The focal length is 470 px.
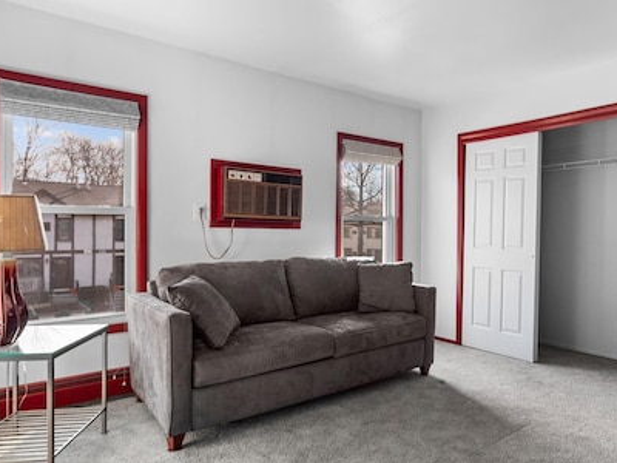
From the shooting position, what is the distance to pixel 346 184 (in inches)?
189

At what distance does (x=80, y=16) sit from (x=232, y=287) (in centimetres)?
200

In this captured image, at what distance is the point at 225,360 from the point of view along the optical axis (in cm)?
271

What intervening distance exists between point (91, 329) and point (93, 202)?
1.10 metres

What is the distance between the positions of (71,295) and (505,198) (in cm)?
366

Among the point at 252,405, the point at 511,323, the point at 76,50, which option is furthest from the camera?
the point at 511,323

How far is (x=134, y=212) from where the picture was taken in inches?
142

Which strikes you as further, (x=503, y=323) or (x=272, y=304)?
(x=503, y=323)

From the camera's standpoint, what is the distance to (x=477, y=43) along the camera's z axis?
10.9 ft

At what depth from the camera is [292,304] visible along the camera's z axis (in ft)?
12.2

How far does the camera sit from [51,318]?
11.0ft

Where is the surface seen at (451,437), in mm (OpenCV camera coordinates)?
(808, 1163, 2550)

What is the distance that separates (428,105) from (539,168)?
4.93ft

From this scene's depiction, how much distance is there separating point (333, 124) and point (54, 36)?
2252 millimetres

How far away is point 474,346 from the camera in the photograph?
15.1 ft

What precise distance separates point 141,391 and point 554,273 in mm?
4001

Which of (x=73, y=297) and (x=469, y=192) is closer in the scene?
(x=73, y=297)

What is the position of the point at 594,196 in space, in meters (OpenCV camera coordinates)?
(2.81, -0.34, 4.31)

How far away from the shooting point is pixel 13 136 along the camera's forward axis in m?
3.26

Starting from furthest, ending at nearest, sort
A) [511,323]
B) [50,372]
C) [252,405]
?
[511,323] > [252,405] > [50,372]

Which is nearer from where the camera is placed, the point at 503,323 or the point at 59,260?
the point at 59,260

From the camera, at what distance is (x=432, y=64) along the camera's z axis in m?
3.79

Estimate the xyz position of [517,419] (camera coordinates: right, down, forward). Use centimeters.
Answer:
(130, 117, 276)
